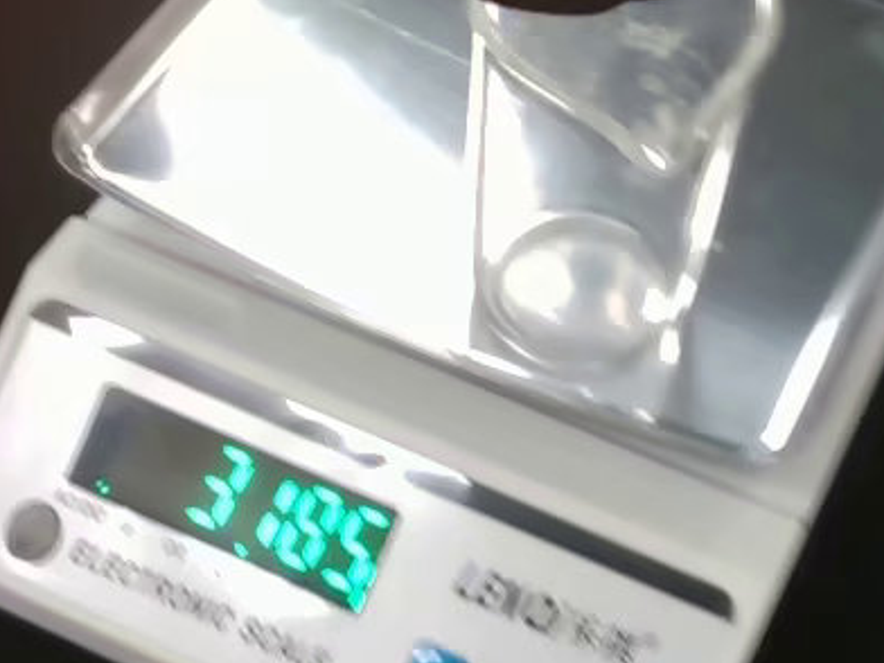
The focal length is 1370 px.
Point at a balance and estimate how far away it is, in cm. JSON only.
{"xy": [352, 643], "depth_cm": 30.7}
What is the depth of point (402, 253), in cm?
31.7
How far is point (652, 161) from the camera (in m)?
0.336
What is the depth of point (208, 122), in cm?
33.0
